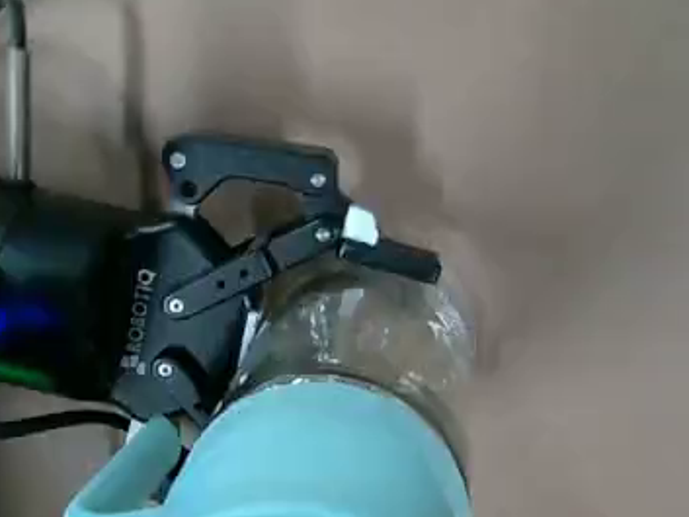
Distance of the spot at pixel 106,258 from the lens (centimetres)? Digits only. 25.6
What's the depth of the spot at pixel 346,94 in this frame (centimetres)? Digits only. 30.5
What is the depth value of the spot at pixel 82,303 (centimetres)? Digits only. 25.4
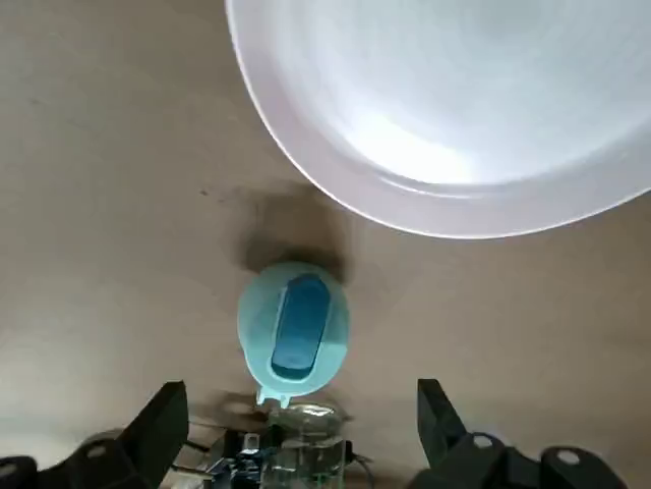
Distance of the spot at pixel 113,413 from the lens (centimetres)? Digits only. 45.1
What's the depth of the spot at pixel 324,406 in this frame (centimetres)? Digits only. 39.6
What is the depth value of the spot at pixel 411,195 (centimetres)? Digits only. 18.7
